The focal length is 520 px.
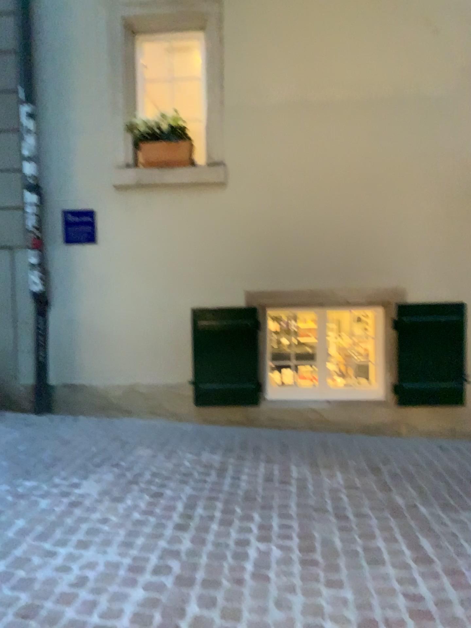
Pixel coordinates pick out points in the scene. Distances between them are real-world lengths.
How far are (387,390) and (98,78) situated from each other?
347 centimetres

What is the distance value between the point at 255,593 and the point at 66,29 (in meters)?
4.25

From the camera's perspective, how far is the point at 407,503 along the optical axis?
2.96 metres

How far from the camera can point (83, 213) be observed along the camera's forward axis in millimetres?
4336

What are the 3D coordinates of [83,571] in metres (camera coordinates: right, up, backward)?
(-0.64, -1.12, -2.21)

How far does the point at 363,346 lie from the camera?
14.5 feet

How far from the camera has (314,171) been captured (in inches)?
166

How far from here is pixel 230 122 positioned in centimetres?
422

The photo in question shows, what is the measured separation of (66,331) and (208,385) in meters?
1.30

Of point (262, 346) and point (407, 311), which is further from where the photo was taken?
point (262, 346)

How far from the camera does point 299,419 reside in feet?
14.2

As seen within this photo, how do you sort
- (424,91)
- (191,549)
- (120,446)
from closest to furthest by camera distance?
(191,549) < (120,446) < (424,91)

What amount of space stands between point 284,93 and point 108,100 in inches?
56.9

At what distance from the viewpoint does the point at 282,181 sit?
425 centimetres

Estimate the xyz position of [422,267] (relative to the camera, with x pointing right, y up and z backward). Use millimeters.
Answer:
(1515, 321, -4230)

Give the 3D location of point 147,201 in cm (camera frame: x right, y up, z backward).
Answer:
(-72, 87, -432)

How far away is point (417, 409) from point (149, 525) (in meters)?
2.54

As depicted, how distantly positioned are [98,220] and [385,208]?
2351mm

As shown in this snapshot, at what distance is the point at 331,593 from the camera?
2.16 m

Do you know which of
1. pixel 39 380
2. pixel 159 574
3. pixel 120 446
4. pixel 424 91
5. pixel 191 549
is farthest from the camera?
pixel 39 380

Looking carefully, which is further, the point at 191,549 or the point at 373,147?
the point at 373,147

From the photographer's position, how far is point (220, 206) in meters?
4.29

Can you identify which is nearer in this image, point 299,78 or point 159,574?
point 159,574
